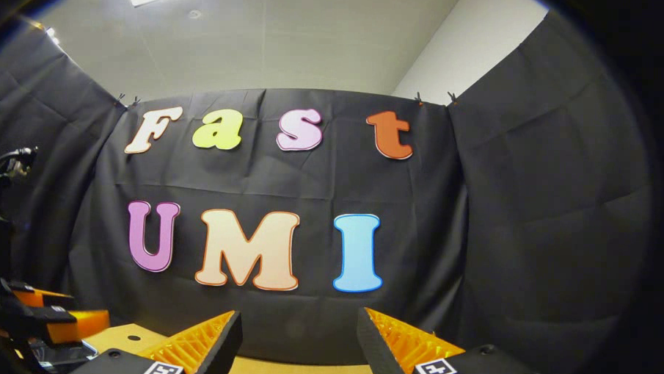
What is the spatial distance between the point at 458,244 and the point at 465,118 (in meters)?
0.687

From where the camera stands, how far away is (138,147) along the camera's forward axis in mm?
860

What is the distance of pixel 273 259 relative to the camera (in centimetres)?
77.0

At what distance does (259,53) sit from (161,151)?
5.627ft

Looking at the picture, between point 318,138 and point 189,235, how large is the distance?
2.286ft

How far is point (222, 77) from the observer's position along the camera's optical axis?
7.242 feet

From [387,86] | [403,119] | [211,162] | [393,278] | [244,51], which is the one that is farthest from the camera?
[387,86]

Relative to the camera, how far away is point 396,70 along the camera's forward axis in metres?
2.150

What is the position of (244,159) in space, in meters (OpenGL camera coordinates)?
(-0.360, 0.138, -0.929)

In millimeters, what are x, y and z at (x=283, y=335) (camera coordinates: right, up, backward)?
(-153, -585, -656)

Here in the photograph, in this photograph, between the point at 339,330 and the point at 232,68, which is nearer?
the point at 339,330

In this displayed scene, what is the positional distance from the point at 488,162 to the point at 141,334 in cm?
164.2

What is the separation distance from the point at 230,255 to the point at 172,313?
0.374m

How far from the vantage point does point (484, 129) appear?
2.868ft

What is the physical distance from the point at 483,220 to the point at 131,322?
1.560m

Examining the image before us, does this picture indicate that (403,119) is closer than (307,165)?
No

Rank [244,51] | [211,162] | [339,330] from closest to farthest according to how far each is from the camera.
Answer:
[339,330], [211,162], [244,51]

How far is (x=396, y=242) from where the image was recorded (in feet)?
2.772

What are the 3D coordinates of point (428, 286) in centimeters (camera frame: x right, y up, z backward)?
(39.4, -42.3, -79.1)

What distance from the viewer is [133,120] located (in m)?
0.938

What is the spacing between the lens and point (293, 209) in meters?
0.864

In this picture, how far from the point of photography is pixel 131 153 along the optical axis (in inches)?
33.03
